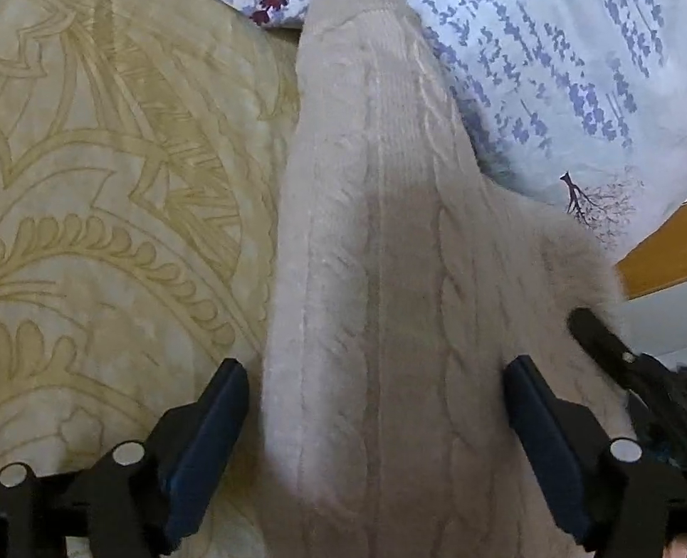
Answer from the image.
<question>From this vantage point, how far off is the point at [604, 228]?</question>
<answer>About 316 mm.</answer>
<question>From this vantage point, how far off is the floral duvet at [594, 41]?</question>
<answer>About 192 mm.</answer>
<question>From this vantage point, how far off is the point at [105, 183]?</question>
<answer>About 105 mm.</answer>
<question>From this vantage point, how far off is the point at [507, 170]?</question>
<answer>About 252 mm.</answer>
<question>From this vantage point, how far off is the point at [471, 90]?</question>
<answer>About 202 mm.</answer>
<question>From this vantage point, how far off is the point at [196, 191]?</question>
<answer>About 129 mm.</answer>
